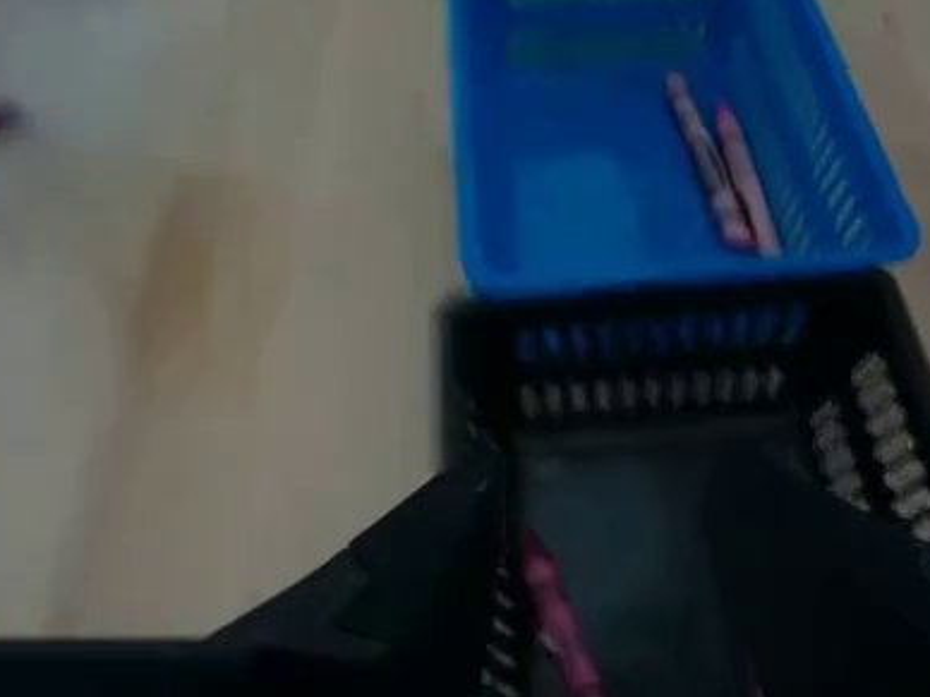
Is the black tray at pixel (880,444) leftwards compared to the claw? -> No.
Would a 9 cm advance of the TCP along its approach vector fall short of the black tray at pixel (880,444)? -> No.
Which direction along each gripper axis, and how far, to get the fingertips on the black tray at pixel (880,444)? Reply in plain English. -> The TCP reaches the black tray at pixel (880,444) after a tool-frame translation of 6.9 cm right, 2.8 cm down and 7.0 cm forward.
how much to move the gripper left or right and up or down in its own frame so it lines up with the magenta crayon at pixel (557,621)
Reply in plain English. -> The sideways and vertical offset from the gripper's axis to the magenta crayon at pixel (557,621) is 0.8 cm left and 7.2 cm down.
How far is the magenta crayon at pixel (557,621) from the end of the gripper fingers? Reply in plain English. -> The distance separating the magenta crayon at pixel (557,621) from the fingertips is 9.5 cm.
